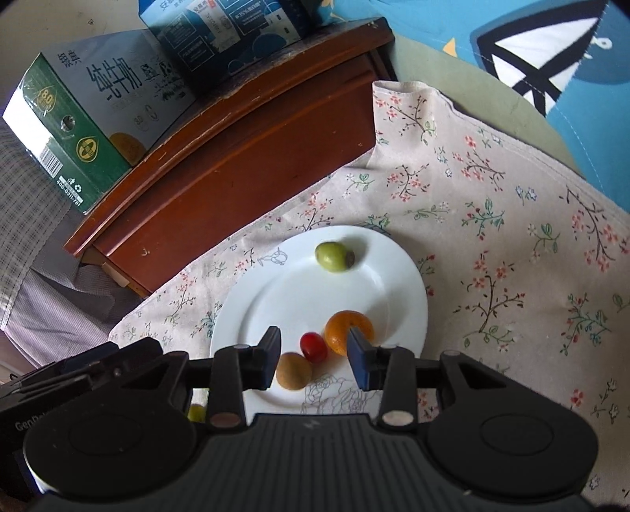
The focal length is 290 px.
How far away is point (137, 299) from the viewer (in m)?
0.591

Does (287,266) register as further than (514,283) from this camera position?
Yes

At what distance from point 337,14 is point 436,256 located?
1.150ft

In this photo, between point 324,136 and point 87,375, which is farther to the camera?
point 324,136

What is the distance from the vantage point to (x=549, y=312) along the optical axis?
0.153 metres

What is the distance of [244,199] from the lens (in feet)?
1.143

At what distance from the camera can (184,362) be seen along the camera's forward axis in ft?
0.273

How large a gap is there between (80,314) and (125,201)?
0.360 m

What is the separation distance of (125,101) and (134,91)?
3.6cm

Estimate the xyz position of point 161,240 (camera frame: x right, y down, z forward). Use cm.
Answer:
(-20.0, -3.2, 35.7)

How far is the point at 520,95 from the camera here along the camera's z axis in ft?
0.391

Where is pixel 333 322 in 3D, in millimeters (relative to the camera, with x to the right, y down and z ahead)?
(16, 41, 207)

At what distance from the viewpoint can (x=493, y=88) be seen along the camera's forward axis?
0.141 m

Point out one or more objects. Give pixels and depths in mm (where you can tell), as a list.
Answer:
- floral cloth (492, 244): 208 mm
- small green fruit (196, 412)

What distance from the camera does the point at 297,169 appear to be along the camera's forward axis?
33.6 centimetres

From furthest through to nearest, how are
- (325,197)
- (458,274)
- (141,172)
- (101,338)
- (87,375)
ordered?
(101,338)
(325,197)
(141,172)
(458,274)
(87,375)

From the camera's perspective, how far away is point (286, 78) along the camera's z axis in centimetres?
24.5

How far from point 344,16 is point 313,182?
0.242m
